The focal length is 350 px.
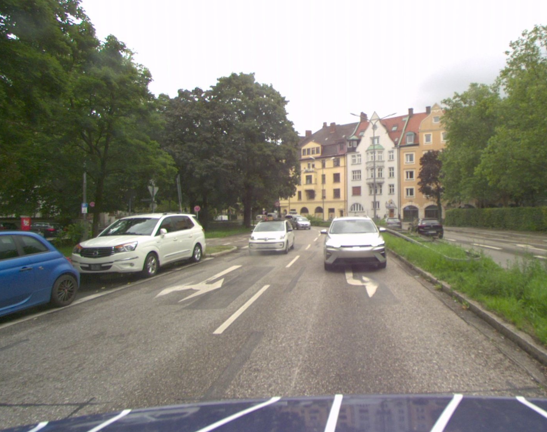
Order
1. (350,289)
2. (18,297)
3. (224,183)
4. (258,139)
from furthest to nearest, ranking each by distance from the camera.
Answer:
(258,139), (224,183), (350,289), (18,297)

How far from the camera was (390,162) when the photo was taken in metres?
71.5

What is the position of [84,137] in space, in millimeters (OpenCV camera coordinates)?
(-8599, -3679, 18777)

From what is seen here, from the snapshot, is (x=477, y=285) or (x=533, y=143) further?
(x=533, y=143)

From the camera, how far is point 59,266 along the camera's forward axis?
24.7ft

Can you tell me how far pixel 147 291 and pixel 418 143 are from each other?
68.7 m

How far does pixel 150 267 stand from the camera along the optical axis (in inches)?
415

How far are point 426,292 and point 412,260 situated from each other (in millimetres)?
2814

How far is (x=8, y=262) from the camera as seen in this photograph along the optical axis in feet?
22.6

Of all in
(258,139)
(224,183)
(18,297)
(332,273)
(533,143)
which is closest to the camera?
(18,297)

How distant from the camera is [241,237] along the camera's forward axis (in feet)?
98.6

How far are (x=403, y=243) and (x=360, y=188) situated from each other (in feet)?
218

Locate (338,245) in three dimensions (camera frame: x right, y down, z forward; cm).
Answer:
(182, 80, 951)

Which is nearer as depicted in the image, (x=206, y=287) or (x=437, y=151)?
(x=206, y=287)

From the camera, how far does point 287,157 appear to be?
4149 cm

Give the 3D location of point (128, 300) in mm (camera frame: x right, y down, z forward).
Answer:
(-2992, 1817, 8325)

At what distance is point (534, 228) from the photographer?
21.5 metres

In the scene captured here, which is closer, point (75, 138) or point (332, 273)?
point (332, 273)

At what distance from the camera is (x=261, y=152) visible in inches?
1362

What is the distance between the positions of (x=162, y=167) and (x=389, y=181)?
202ft

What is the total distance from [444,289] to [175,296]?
19.1 ft

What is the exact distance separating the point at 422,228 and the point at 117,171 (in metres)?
17.1

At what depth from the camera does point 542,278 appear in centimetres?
479
